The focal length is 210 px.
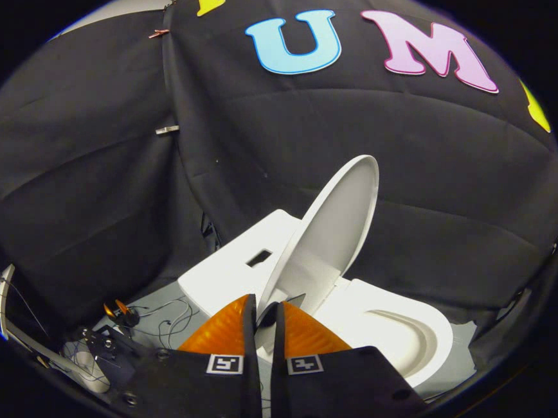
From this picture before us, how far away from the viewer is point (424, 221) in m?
0.576

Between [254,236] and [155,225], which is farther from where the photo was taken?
[155,225]

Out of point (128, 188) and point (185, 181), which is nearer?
point (128, 188)

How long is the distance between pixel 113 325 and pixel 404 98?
68.72 inches

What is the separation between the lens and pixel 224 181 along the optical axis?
109.5 centimetres

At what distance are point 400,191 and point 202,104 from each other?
3.132 ft

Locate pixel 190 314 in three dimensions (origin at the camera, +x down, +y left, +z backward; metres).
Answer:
(0.647, 0.467, -0.924)

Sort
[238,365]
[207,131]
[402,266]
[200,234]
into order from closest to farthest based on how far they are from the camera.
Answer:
[238,365], [402,266], [207,131], [200,234]

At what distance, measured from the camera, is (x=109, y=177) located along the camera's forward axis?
0.672 meters

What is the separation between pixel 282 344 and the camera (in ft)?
0.272

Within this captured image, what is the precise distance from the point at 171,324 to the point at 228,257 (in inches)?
32.62

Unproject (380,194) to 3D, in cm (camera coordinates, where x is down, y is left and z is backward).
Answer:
(-5.6, -33.5, -64.1)

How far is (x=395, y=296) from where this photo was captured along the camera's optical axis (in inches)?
17.94

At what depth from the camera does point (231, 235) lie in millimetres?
1238

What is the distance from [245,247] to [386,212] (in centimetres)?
48.3

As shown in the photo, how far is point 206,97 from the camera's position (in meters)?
0.841

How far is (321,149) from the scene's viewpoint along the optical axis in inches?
27.02
